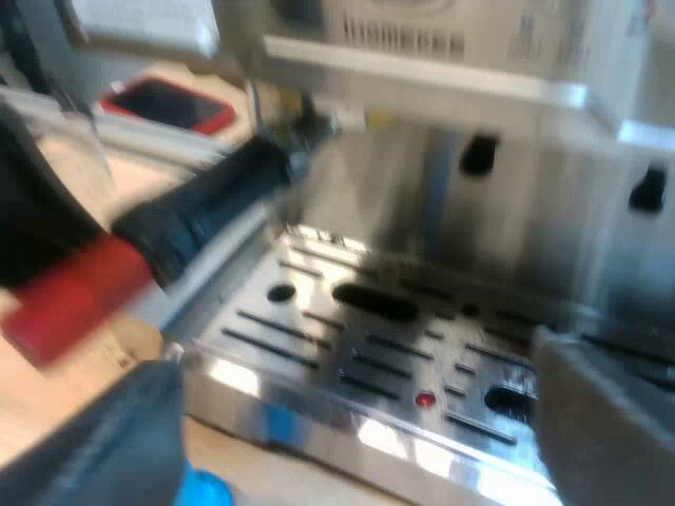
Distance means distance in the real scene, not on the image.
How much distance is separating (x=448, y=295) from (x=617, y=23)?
0.786 ft

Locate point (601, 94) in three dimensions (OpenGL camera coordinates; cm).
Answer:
(7.2, 4.8, -18.3)

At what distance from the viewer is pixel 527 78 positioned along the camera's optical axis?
0.621ft

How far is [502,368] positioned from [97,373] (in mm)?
265

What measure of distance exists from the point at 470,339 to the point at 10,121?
25.3 cm

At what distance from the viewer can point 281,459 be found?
1.230ft

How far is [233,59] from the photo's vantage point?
0.23 metres

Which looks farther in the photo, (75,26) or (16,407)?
(16,407)

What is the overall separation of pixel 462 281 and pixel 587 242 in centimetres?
8.0

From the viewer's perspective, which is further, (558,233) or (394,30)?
(558,233)

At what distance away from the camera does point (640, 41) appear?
0.17 m

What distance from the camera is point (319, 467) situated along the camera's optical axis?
370 millimetres

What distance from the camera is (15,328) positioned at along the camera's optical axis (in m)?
0.20

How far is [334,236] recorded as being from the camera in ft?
1.44

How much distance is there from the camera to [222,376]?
1.185 feet

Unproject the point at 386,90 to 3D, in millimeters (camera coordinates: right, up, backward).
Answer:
(13, 57, -211)

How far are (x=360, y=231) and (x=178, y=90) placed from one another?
1.300 feet

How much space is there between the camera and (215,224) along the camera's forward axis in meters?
0.26

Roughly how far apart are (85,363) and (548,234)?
12.31 inches

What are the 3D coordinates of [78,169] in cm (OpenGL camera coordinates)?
(-26.5, 9.4, -64.2)
